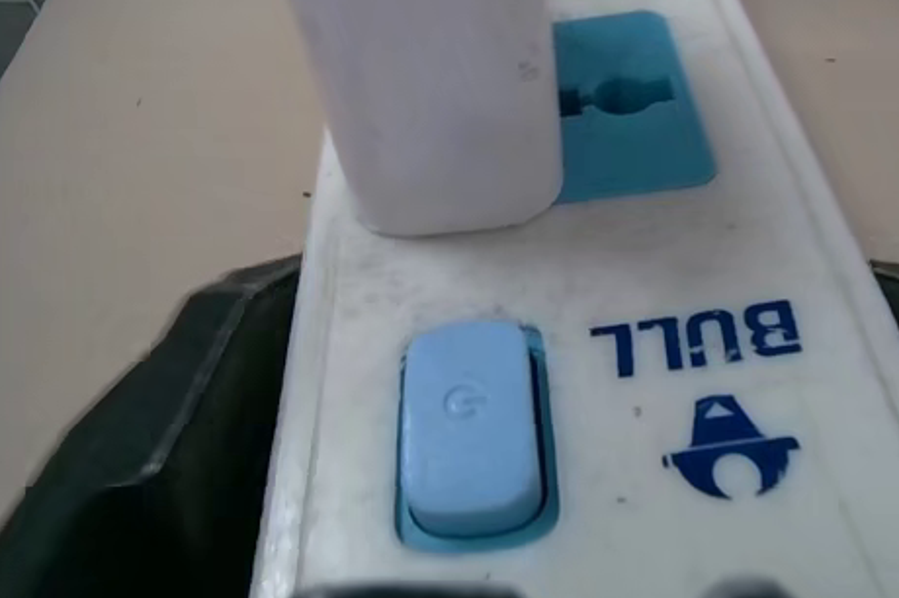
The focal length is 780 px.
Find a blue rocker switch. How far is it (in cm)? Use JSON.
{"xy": [470, 432], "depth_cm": 6.4}
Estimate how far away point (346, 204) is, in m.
0.085
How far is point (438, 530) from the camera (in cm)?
6.1
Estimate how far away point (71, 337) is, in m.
0.121
